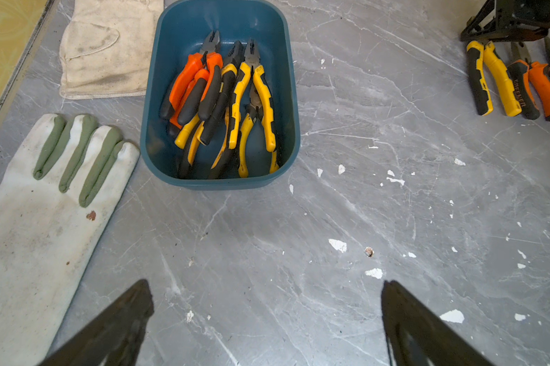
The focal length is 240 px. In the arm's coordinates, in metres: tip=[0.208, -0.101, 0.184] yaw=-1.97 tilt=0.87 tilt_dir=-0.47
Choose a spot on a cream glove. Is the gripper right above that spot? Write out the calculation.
Cream glove: pixel (107, 38)
Where the gripper would land: (250, 276)
Offset right in the image: about -0.217 m
Offset up in the image: about 0.303 m
Image right, in the arm's axes = (cos(yaw), sin(yaw)) = (cos(-1.97), sin(-1.97)) = (-0.389, -0.921)
Image up, in the arm's axes = (-sin(yaw), cos(yaw)) = (0.921, -0.389)
Move = offset right * image right + offset up * image up = -0.217 * (-0.389, -0.921) + 0.303 * (0.921, -0.389) = (0.363, 0.082) m
Target = tip + move = (0.208, -0.101) + (0.363, 0.082) = (0.571, -0.019) m
Length of the move = sqrt(0.363^2 + 0.082^2) = 0.372 m
Lined up (within 0.02 m)? 0.372 >= 0.02, so no
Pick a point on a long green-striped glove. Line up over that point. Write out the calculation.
Long green-striped glove: pixel (2, 290)
Where the gripper would land: (250, 276)
Offset right in the image: about -0.247 m
Offset up in the image: about -0.011 m
Image right, in the arm's axes = (cos(yaw), sin(yaw)) = (cos(-1.97), sin(-1.97)) = (-0.389, -0.921)
Image up, in the arm's axes = (-sin(yaw), cos(yaw)) = (0.921, -0.389)
Move = offset right * image right + offset up * image up = -0.247 * (-0.389, -0.921) + (-0.011) * (0.921, -0.389) = (0.086, 0.232) m
Target = tip + move = (0.208, -0.101) + (0.086, 0.232) = (0.294, 0.131) m
Length of the move = sqrt(0.086^2 + 0.232^2) = 0.247 m
Lined up before moving (within 0.02 m)? 0.247 >= 0.02, so no
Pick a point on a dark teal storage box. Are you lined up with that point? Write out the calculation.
Dark teal storage box: pixel (246, 18)
Where the gripper would land: (250, 276)
Offset right in the image: about -0.013 m
Offset up in the image: about 0.308 m
Image right, in the arm's axes = (cos(yaw), sin(yaw)) = (cos(-1.97), sin(-1.97)) = (-0.389, -0.921)
Image up, in the arm's axes = (-sin(yaw), cos(yaw)) = (0.921, -0.389)
Move = offset right * image right + offset up * image up = -0.013 * (-0.389, -0.921) + 0.308 * (0.921, -0.389) = (0.289, -0.108) m
Target = tip + move = (0.208, -0.101) + (0.289, -0.108) = (0.497, -0.209) m
Length of the move = sqrt(0.289^2 + (-0.108)^2) = 0.309 m
Lined up (within 0.02 m)? 0.309 >= 0.02, so no
